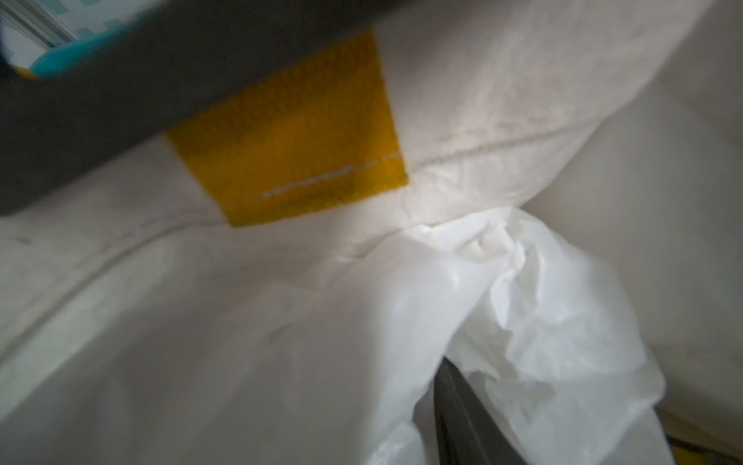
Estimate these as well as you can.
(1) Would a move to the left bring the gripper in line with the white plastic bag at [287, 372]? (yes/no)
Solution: Yes.
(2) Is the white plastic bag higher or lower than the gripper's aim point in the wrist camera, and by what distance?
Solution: Up by 2.1 centimetres.
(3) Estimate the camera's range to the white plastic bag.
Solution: About 7.3 centimetres.
